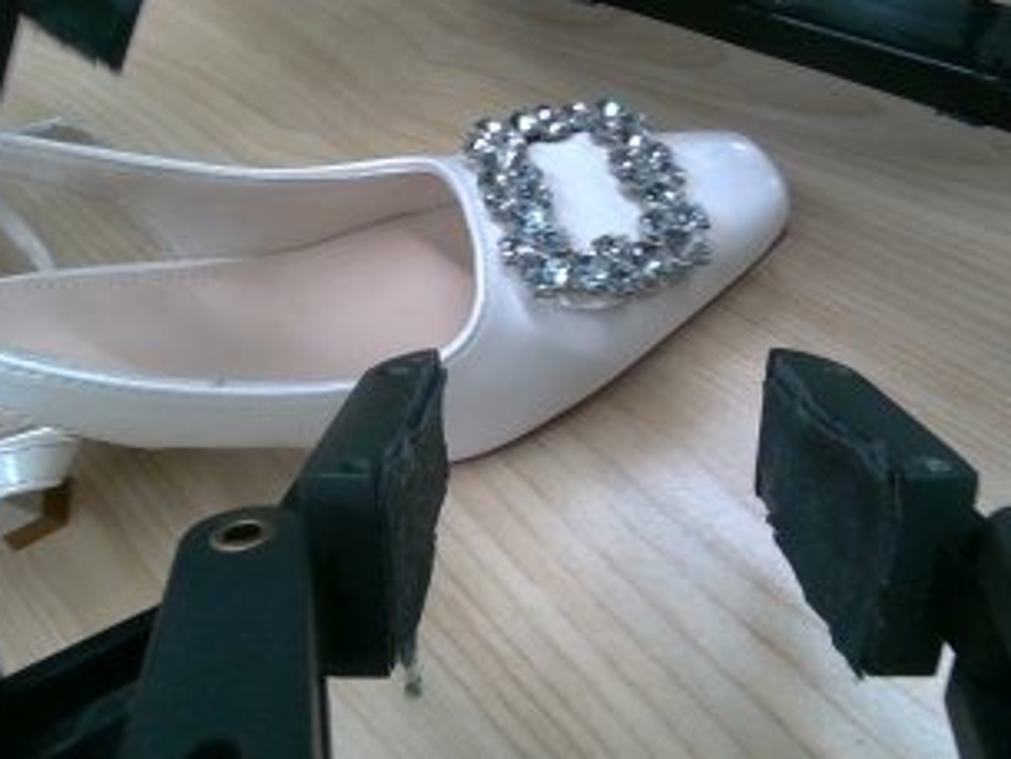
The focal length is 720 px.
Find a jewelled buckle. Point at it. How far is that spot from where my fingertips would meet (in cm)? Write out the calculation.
Where the fingertips would meet: pixel (602, 409), depth ≈ 11.2 cm
Jewelled buckle: pixel (598, 276), depth ≈ 13.9 cm
Forward = object depth − fingertip depth = 13.9 − 11.2 = 2.7 cm
Right of the fingertips ≈ 0.1 cm
Down from the fingertips ≈ -2.4 cm
Total distance = √(forward² + right² + down²) = √(2.7² + 0.1² + (-2.4)²) = 3.6 cm
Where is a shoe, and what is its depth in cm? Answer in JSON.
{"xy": [349, 263], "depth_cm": 19.6}
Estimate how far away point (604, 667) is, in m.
0.141
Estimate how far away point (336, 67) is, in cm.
26.4
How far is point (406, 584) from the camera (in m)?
0.077
